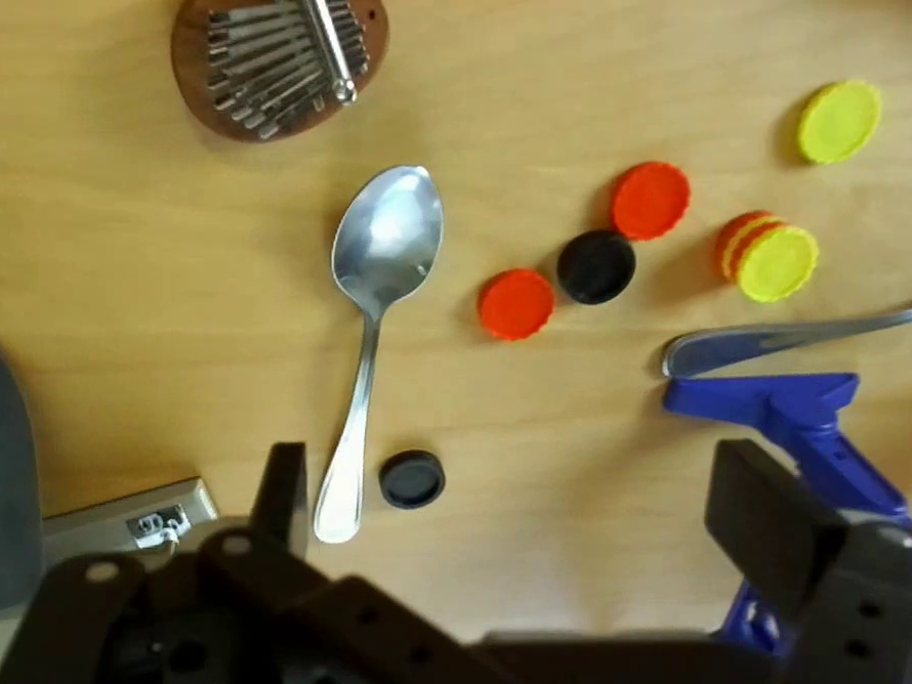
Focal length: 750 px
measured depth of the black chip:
35.7 cm.
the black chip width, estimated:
3.2 cm.
